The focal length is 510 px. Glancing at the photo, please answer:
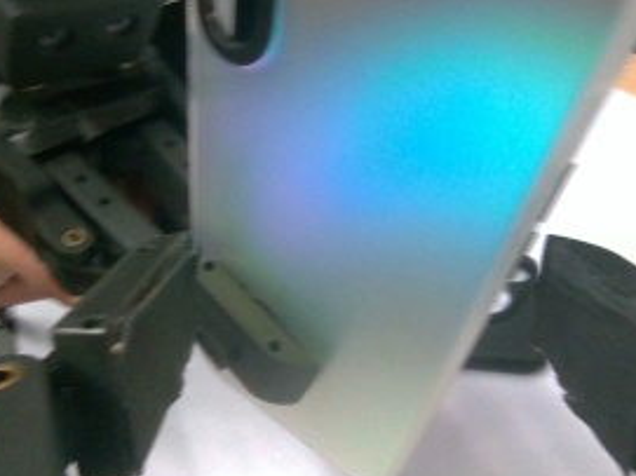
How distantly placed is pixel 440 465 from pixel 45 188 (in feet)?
0.653

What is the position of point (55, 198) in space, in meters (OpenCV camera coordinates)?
(-0.071, -0.011, 0.137)

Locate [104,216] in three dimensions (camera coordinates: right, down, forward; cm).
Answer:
(-5.8, -0.6, 13.9)

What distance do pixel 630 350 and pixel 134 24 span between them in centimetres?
16.0

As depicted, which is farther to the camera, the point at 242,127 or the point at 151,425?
the point at 242,127

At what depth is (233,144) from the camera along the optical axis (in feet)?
0.398

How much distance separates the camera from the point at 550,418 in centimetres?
24.0

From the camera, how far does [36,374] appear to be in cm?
6.9

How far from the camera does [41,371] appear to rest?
70 mm

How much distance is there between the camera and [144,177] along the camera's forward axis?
6.51 inches

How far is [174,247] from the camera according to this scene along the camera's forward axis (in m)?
0.098

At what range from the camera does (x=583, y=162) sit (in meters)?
0.369

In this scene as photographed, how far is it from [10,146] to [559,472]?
0.244 metres

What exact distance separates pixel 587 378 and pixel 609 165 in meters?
0.327

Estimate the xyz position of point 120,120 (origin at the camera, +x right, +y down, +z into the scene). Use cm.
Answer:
(-6.1, -3.6, 15.7)

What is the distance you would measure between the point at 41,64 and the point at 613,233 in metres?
0.317

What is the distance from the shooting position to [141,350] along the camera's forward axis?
0.078 m

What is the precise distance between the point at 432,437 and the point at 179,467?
0.408ft

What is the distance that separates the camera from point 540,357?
25.4 cm

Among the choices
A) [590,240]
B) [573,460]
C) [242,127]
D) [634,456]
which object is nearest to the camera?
[634,456]

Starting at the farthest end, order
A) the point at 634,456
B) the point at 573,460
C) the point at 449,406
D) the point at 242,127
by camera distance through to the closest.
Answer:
the point at 449,406
the point at 573,460
the point at 242,127
the point at 634,456

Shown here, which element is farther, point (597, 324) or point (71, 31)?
point (71, 31)

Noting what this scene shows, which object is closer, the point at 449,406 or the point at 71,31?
the point at 71,31
